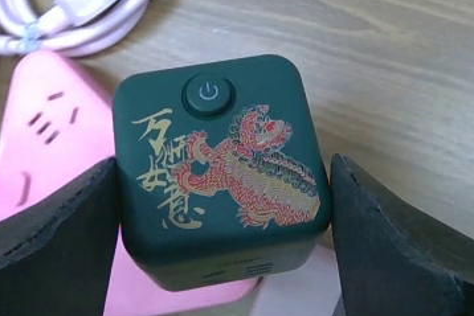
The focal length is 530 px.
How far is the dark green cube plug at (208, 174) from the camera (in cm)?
14.2
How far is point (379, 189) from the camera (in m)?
0.117
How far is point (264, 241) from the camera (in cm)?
13.5
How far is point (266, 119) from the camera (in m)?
0.147
